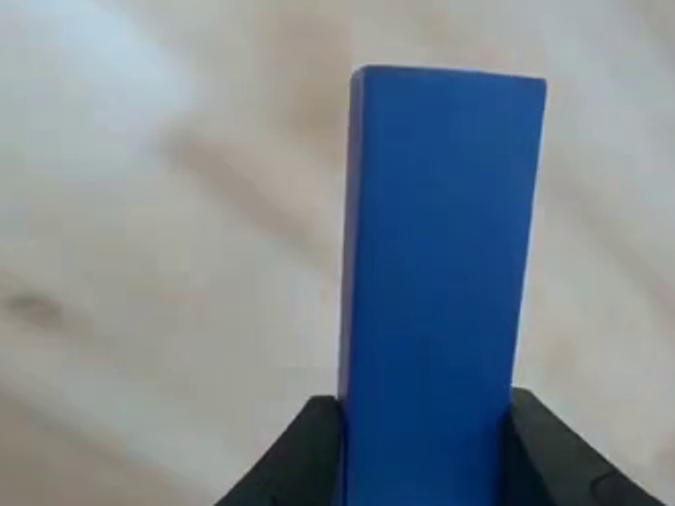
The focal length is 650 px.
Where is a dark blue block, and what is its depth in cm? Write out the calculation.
Pixel: (440, 312)
Opposite edges: (344, 316), (517, 326)
Apparent span = √((517 - 344)² + (326 - 316)²) = 173 px
Actual span ≈ 2.4 cm
Depth = focal length · actual span / apparent span = 650 · 2.4 / 173 = 9.0 cm
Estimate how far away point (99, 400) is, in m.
0.174
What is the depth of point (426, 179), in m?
0.087
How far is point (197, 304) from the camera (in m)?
0.179
